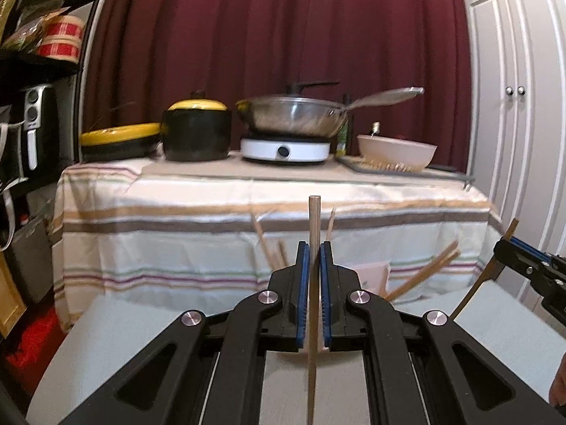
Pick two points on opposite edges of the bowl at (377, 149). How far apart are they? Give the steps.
True size ≈ 7.0 cm
Edges: (393, 165), (397, 138)
Apparent size = √((397 − 393)² + (165 − 138)²) = 27 px
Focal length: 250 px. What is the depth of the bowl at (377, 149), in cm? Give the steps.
Depth = focal length × true size ÷ apparent size = 250 × 7.0 ÷ 27 = 64.8 cm
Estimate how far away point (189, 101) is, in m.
0.583
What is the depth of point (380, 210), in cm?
52.4
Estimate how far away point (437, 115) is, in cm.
95.7
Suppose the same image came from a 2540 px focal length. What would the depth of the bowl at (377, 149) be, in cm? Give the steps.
Depth = focal length × true size ÷ apparent size = 2540 × 7.0 ÷ 27 = 658.5 cm
